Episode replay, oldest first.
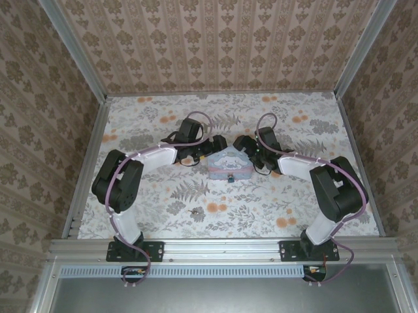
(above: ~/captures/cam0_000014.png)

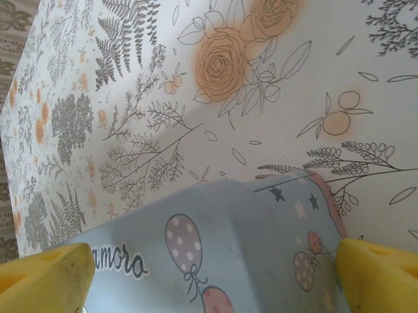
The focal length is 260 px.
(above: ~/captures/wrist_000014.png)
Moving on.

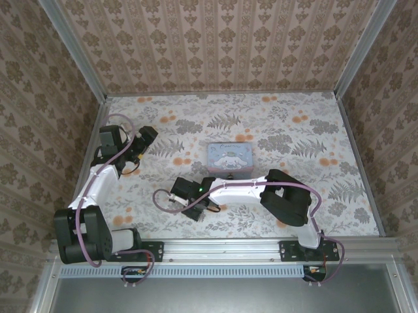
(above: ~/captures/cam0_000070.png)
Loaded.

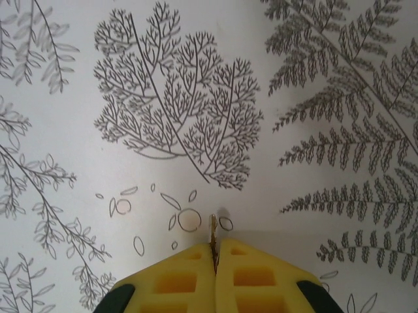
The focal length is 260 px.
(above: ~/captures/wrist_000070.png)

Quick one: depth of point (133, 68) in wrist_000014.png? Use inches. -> 8.5 inches
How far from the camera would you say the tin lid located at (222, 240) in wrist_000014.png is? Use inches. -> 2.5 inches
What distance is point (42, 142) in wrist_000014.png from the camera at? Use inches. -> 15.4 inches
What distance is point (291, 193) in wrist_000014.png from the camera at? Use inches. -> 3.6 inches
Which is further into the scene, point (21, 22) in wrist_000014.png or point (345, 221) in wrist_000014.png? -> Point (21, 22) in wrist_000014.png
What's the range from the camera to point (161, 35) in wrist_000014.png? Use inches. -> 7.5 inches
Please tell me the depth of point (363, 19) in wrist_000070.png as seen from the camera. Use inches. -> 3.4 inches
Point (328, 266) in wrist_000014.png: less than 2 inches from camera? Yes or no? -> No
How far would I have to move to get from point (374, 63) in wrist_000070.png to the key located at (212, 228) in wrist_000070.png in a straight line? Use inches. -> 3.2 inches
